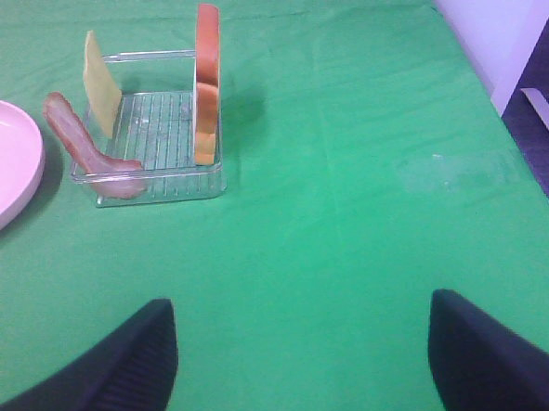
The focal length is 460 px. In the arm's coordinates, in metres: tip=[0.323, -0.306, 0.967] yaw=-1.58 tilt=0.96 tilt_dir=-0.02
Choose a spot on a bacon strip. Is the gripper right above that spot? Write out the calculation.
Bacon strip: pixel (79, 143)
Spot straight below the gripper: below the picture
Gap right in the picture ≈ -0.185 m
Gap up in the picture ≈ 0.240 m
Picture right, in the arm's axes = (cos(yaw), sin(yaw)) = (cos(-1.58), sin(-1.58)) = (-0.009, -1.000)
Picture up, in the arm's axes = (-sin(yaw), cos(yaw)) = (1.000, -0.009)
Move = gap right * picture right + gap up * picture up = -0.185 * (-0.009, -1.000) + 0.240 * (1.000, -0.009) = (0.242, 0.183) m
Target = tip + move = (0.323, -0.306) + (0.242, 0.183) = (0.565, -0.123) m
Length of the move = sqrt(0.242^2 + 0.183^2) = 0.303 m
Lined up (within 0.02 m)? 0.303 >= 0.02, so no
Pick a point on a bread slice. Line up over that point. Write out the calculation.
Bread slice: pixel (206, 83)
Spot straight below the gripper: below the picture
Gap right in the picture ≈ -0.071 m
Gap up in the picture ≈ 0.273 m
Picture right, in the arm's axes = (cos(yaw), sin(yaw)) = (cos(-1.58), sin(-1.58)) = (-0.009, -1.000)
Picture up, in the arm's axes = (-sin(yaw), cos(yaw)) = (1.000, -0.009)
Move = gap right * picture right + gap up * picture up = -0.071 * (-0.009, -1.000) + 0.273 * (1.000, -0.009) = (0.274, 0.069) m
Target = tip + move = (0.323, -0.306) + (0.274, 0.069) = (0.597, -0.237) m
Length of the move = sqrt(0.274^2 + 0.069^2) = 0.283 m
Lined up before moving (within 0.02 m)? 0.283 >= 0.02, so no
